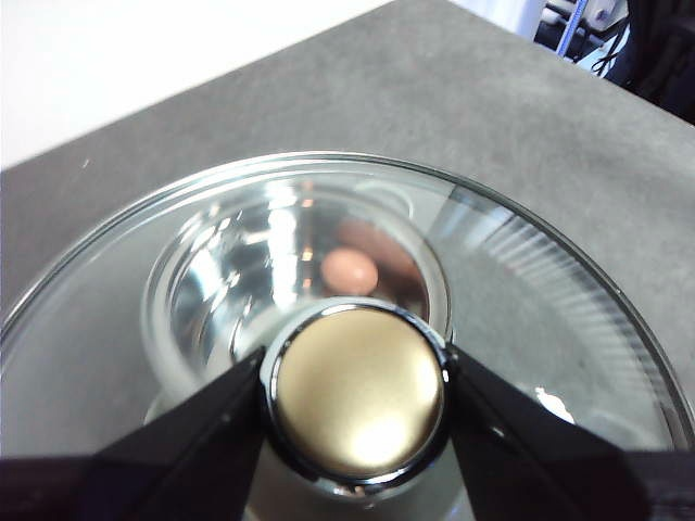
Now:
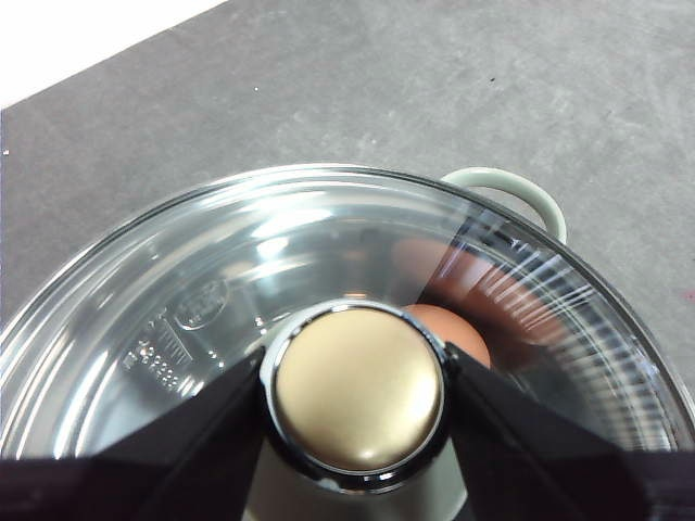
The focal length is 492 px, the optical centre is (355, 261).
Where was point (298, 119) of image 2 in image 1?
[281, 152]
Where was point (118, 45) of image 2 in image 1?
[159, 96]
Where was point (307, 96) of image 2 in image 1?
[288, 137]
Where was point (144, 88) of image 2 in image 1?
[178, 126]
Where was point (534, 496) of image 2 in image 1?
on the gripper
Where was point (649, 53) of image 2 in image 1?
[516, 120]
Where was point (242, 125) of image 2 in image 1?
[244, 153]
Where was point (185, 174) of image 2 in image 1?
hidden
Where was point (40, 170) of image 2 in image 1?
[110, 176]
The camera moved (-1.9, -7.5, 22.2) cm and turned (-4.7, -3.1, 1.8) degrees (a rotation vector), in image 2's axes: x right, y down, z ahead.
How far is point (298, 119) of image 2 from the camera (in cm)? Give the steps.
Match in image 1: (281, 152)
Lens distortion: small
Without the rotation = (281, 152) rotated by (4.7, 3.1, -1.8) degrees = (303, 112)
Disparity in y = 112 - 119 = -7 px, too small to triangulate
Depth ≈ 44.3 cm
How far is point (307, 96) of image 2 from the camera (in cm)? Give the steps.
Match in image 1: (288, 137)
Lens distortion: small
Without the rotation = (288, 137) rotated by (4.7, 3.1, -1.8) degrees = (309, 96)
Disparity in x = 309 - 307 = 2 px, too small to triangulate
Depth ≈ 45.9 cm
